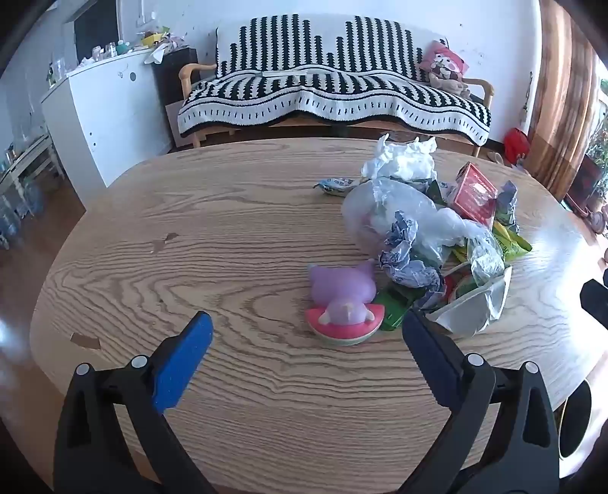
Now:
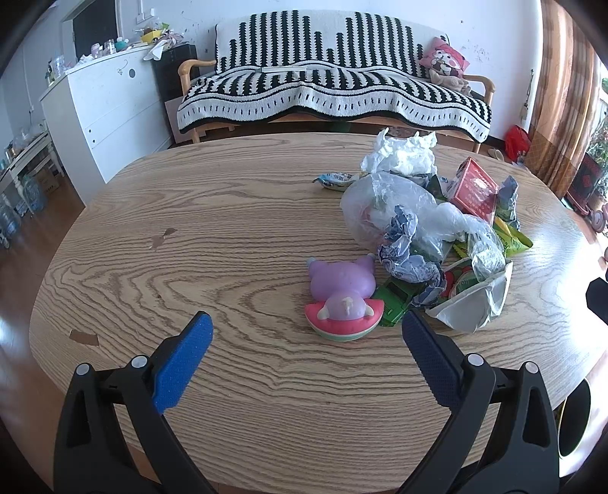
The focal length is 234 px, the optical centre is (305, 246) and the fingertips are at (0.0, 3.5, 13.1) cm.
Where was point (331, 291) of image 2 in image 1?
[332, 296]
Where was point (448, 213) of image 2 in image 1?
[448, 218]
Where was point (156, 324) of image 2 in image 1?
[158, 328]
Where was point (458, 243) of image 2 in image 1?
[458, 248]
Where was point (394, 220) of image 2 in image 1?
[394, 225]
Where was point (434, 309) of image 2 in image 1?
[434, 313]
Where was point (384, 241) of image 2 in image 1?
[385, 247]
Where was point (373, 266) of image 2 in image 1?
[374, 271]
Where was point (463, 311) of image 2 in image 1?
[463, 315]
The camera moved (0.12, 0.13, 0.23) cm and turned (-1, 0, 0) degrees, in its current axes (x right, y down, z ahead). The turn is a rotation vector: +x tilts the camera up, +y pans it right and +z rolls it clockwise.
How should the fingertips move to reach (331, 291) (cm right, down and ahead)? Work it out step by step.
Match in image 1: (332, 296)
Lens distortion: small
Corrected for the turn = (332, 296) rotated by (1, 0, 0) degrees = (332, 292)
Disparity in x = 332 - 331 = 1 px, too small to triangulate
Estimated depth: about 17.8 cm
Right of the camera = (x - centre x) * depth / focal length = (331 - 305) * 17.8 / 234 = 2.0 cm
Down from the camera = (y - centre y) * depth / focal length = (291 - 246) * 17.8 / 234 = 3.4 cm
From the fingertips = (right, down, depth) - fingertips = (2.0, 3.4, 17.8) - (0.0, 3.5, 13.1) = (2.0, -0.1, 4.7) cm
If I closed now, would that point be between the fingertips? no
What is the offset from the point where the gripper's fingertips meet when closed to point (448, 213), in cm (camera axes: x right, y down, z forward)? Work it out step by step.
Match in image 1: (448, 218)
Lens distortion: too large to triangulate
Estimated depth: about 18.0 cm
Right of the camera: about 12.9 cm
Down from the camera: about -3.0 cm
From the fingertips = (right, down, depth) - fingertips = (12.9, -3.0, 18.0) - (0.0, 3.5, 13.1) = (12.9, -6.5, 4.9) cm
If I closed now, would that point be between the fingertips? no
